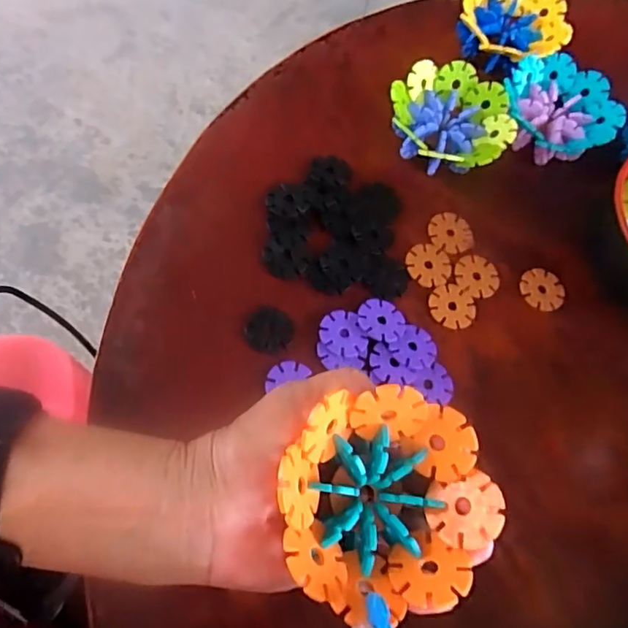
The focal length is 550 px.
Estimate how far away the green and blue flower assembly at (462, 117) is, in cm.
41.1
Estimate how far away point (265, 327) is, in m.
0.353
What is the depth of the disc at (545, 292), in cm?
39.6
